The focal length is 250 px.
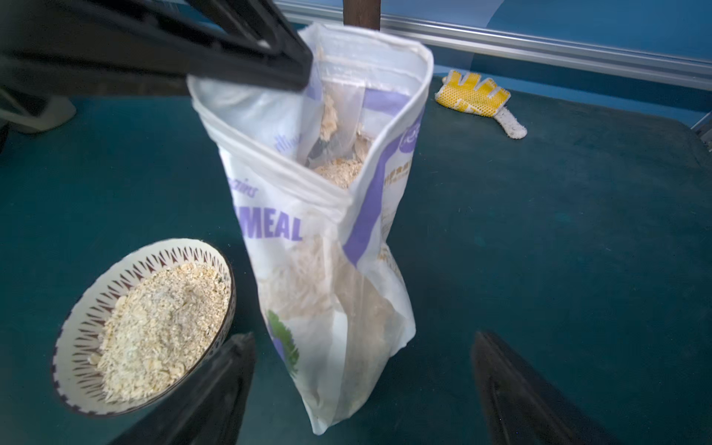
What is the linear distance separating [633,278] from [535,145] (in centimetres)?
22.2

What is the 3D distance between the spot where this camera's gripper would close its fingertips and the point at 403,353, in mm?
154

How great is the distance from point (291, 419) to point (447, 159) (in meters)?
0.355

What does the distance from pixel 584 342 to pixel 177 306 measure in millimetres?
362

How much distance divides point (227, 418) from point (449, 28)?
57.1cm

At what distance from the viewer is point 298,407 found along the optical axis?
20.0 centimetres

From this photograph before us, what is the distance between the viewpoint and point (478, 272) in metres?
0.275

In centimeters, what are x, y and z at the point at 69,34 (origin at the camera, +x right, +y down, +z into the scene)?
(-8.0, -4.6, 6.9)

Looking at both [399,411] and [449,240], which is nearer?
[399,411]

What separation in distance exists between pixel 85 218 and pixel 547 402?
454 mm

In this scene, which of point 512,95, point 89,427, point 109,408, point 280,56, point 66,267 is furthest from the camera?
point 512,95

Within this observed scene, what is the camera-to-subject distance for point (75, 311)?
186mm

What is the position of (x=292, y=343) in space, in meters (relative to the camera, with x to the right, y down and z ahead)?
(-0.028, 0.054, 0.108)

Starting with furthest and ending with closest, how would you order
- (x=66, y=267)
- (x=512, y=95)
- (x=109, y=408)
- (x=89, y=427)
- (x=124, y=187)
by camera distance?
(x=512, y=95)
(x=124, y=187)
(x=66, y=267)
(x=89, y=427)
(x=109, y=408)

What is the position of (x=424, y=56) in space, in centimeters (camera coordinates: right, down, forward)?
(2.9, -6.2, 10.6)

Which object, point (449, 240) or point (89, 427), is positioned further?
point (449, 240)

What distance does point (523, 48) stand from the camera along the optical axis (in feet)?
1.440

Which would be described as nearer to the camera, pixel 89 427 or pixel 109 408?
pixel 109 408

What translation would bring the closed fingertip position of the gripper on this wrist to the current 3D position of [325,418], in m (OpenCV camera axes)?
(-0.017, 0.055, 0.042)

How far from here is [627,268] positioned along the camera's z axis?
0.924 feet

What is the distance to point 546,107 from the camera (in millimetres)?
489

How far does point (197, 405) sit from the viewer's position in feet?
0.212

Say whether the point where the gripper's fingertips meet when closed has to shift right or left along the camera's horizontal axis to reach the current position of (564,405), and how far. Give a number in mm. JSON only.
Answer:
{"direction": "right", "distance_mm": 51}

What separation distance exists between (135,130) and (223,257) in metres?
0.361

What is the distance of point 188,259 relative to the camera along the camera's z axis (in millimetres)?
228

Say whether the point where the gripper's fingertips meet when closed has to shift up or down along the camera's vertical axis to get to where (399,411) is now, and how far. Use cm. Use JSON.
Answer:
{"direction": "down", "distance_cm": 9.9}

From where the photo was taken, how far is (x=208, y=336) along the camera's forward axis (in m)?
0.190
